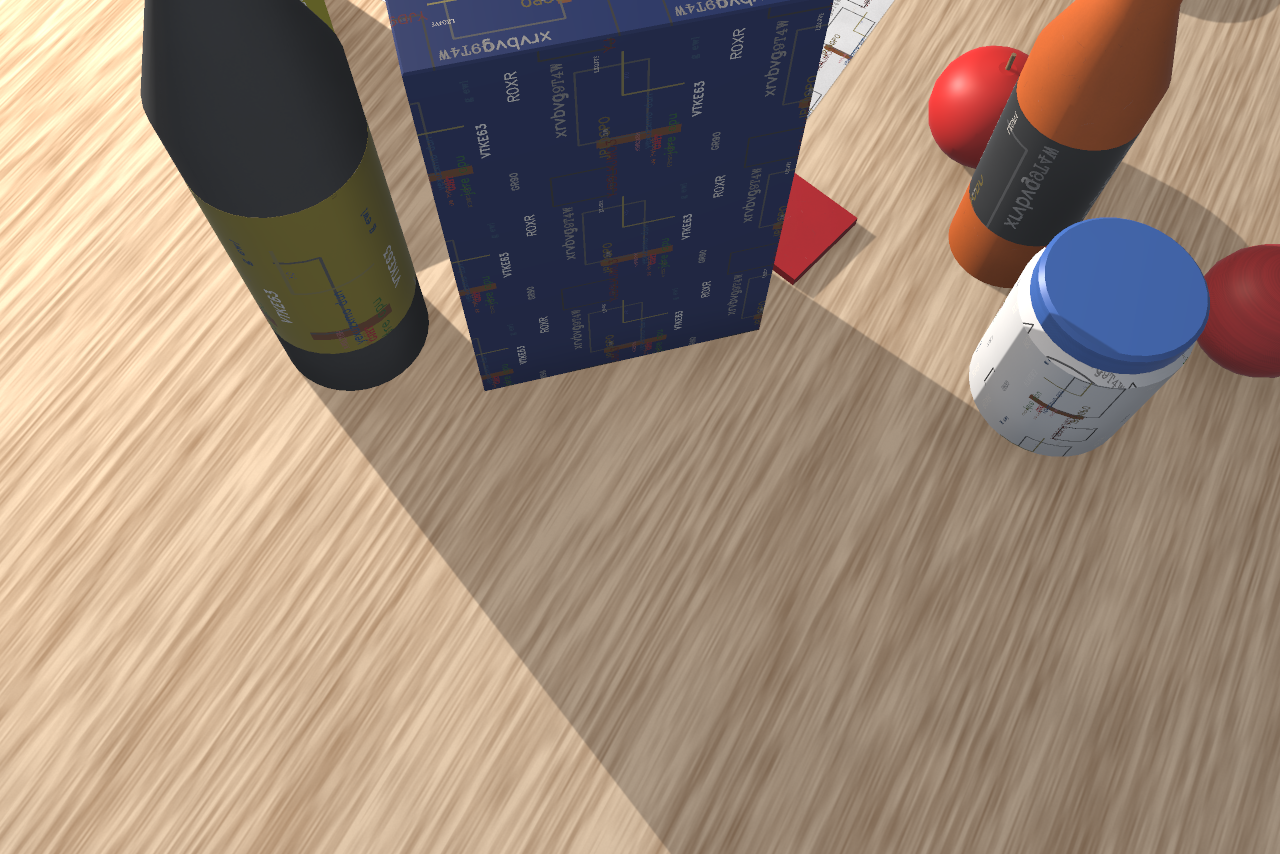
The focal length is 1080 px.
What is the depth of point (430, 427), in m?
0.548
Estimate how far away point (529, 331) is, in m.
0.514
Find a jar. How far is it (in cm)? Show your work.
Location: (1088, 336)
Opposite edges: (992, 427), (1176, 242)
Size in pixels = sqrt((1176 - 992)^2 + (427 - 242)^2) = 261 px
Actual size: about 11.9 cm
Depth = focal length * actual size / size in pixels = 1080 * 11.9 / 261 = 49.2 cm
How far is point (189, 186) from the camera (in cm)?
42.2
